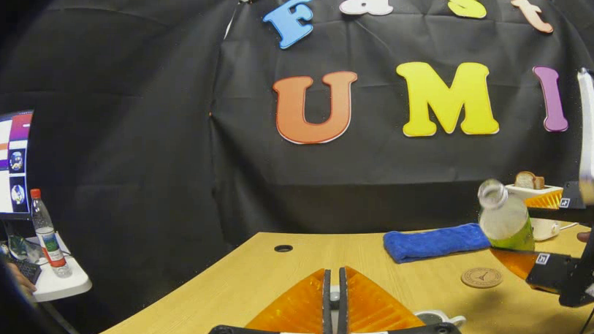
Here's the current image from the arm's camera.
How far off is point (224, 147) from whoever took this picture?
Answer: 88.6cm, roughly.
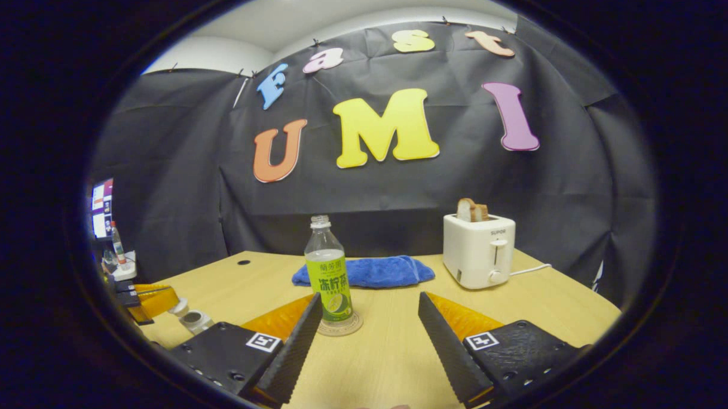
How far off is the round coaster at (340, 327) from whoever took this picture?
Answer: 25.0cm, roughly.
